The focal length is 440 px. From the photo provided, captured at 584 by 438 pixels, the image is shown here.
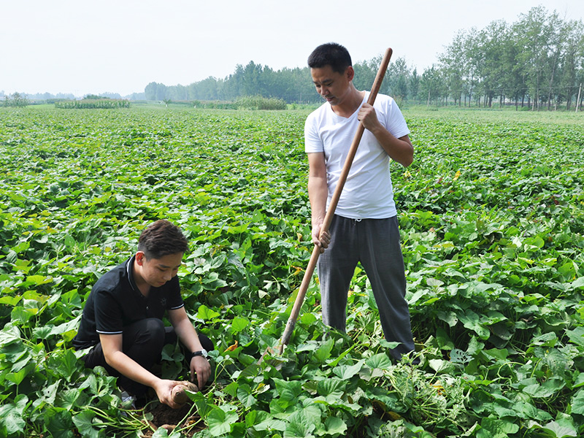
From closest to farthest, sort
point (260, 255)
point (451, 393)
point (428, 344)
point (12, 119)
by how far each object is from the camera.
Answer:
point (451, 393), point (428, 344), point (260, 255), point (12, 119)

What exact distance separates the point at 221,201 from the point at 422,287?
10.3 ft

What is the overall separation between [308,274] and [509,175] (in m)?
5.84

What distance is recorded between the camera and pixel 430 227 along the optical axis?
485cm

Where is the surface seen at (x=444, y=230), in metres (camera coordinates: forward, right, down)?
(4.71, 1.63, 0.12)

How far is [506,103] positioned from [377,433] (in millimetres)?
86035

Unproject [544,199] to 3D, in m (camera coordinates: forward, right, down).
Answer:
(5.67, 3.23, -0.25)

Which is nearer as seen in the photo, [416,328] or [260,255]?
[416,328]

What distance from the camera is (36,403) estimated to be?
6.60 feet

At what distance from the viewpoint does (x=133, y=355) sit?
2.19 metres

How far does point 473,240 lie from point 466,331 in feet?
5.18

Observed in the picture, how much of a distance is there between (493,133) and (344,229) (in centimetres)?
1325

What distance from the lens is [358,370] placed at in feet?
6.55

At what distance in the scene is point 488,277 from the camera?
10.6 ft

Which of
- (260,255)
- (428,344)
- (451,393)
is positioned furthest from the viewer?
(260,255)

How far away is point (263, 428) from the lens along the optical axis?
5.98 feet

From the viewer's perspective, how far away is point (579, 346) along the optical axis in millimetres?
2432

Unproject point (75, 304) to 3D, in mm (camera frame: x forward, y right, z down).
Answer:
(2666, -1303, 517)

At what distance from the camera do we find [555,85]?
5616 cm

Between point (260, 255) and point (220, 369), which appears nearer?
point (220, 369)

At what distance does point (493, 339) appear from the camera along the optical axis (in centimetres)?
286

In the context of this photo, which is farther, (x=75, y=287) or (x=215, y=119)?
(x=215, y=119)

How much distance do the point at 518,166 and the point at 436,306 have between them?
614 centimetres
